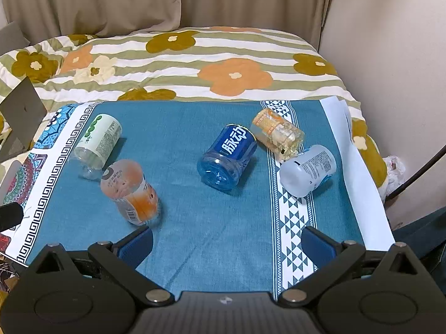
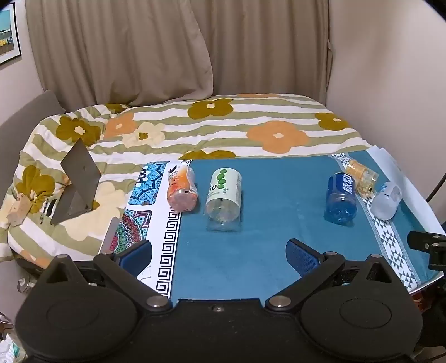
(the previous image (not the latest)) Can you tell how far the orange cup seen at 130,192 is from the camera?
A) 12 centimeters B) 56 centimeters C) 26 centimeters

C

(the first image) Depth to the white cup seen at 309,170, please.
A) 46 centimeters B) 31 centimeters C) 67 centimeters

B

